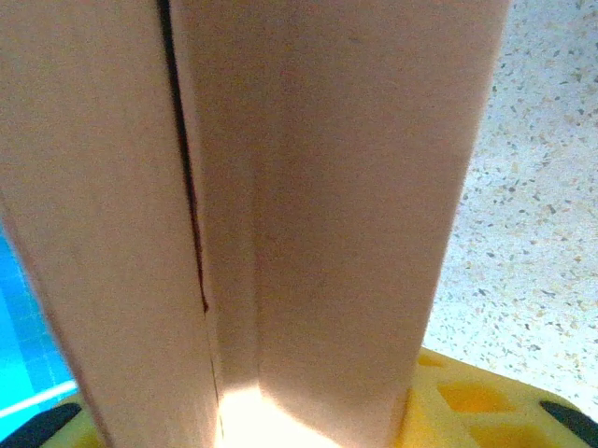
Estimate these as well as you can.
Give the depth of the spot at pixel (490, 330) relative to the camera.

220 mm

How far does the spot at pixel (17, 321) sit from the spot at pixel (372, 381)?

771 mm

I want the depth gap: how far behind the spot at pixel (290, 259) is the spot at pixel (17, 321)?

569 mm

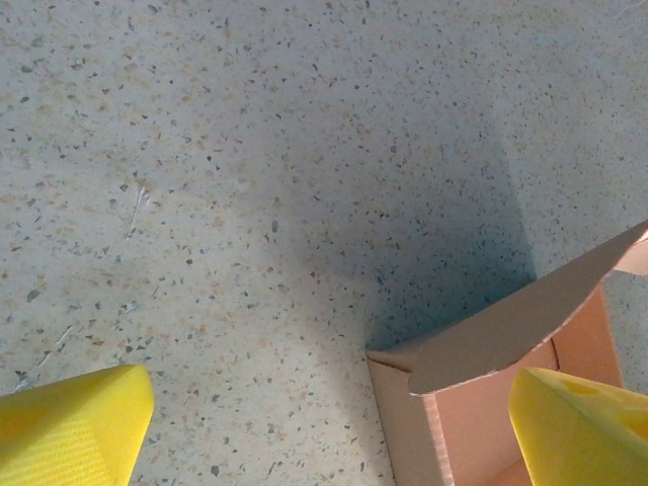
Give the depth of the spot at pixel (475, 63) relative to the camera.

262 mm

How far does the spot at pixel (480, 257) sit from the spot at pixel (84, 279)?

213 mm

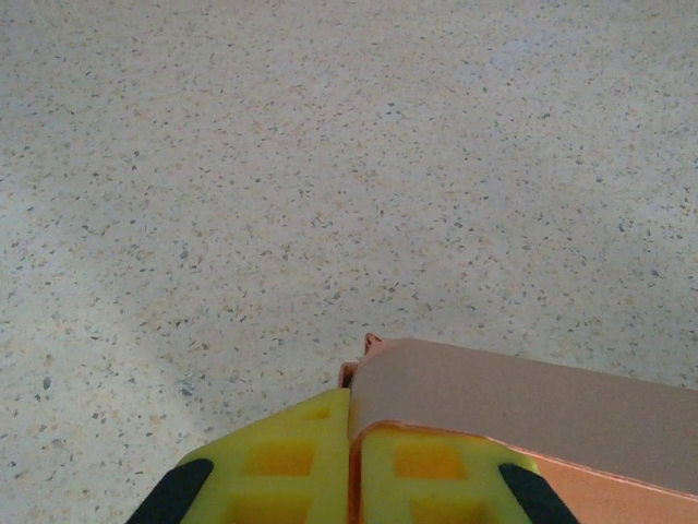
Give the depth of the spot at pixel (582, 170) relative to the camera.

272 mm

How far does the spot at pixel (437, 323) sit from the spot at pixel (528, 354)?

47 mm

